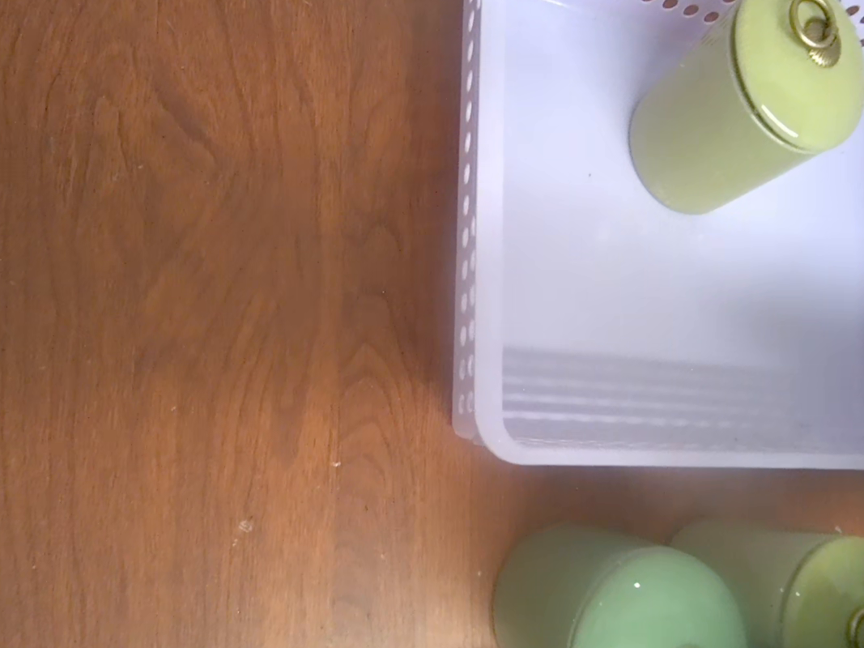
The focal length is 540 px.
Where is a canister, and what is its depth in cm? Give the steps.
Position in the image: (759, 103)
Edges: (696, 46), (807, 159)
Apparent size = √((807 - 696)² + (159 - 46)²) = 158 px
True size ≈ 7.4 cm
Distance = focal length · true size / apparent size = 540 · 7.4 / 158 = 25.3 cm
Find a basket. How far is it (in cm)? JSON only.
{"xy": [796, 329], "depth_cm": 34.8}
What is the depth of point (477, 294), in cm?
19.5
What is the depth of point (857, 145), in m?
0.380
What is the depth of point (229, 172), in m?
0.249
